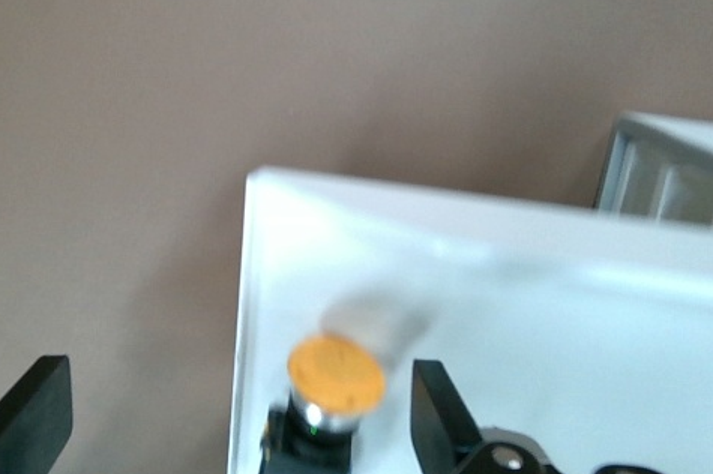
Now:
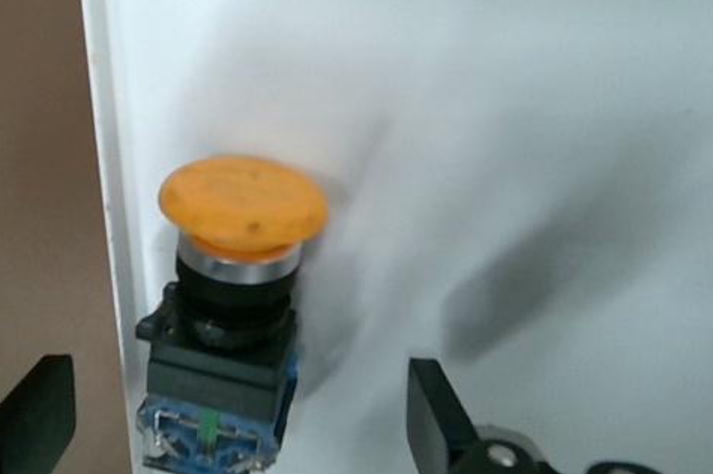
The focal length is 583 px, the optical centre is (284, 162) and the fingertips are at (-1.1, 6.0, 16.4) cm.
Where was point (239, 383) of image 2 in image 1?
out of view
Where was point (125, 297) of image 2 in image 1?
[239, 393]
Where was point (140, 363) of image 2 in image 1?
[250, 451]
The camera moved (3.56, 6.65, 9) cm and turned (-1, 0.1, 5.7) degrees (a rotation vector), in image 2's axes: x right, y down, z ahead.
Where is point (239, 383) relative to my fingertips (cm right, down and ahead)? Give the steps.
Match in image 1: out of view, so can't triangulate
Depth by eye ≈ 13.3 cm
Right of the camera = (x - centre x) × depth / focal length = (239 - 284) × 13.3 / 583 = -1.0 cm
Down from the camera = (y - centre y) × depth / focal length = (383 - 162) × 13.3 / 583 = 5.0 cm
Offset = (right, down, depth) - fingertips = (-1.0, 5.0, 13.3) - (-1.1, 6.0, 16.4) = (0.1, -1.0, -3.1) cm
Is that point where the fingertips would close? maybe
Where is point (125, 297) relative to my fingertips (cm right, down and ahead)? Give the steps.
Match in image 1: (239, 393)
Lens distortion: small
With the camera's turn undone = (239, 393) rotated by (1, -0.1, -5.7) degrees = (261, 385)
Shift in x = 261 - 125 = 136 px
Pixels from centre = 261 - 284 = -23 px
Depth = (focal length × move right - pixels from centre × move ahead) / shift = (583 × 3.56 - (-23) × 9) / 136 = (2075.48 - (-207)) / 136 = 2282.48 / 136 = 16.8 cm
Right of the camera = (x - centre x) × depth / focal length = (125 - 284) × 16.8 / 583 = -4.6 cm
Down from the camera = (y - centre y) × depth / focal length = (297 - 162) × 16.8 / 583 = 3.9 cm
Offset = (right, down, depth) - fingertips = (-4.6, 3.9, 16.8) - (-1.1, 6.0, 16.4) = (-3.5, -2.1, 0.4) cm
Is that point where the fingertips would close? no
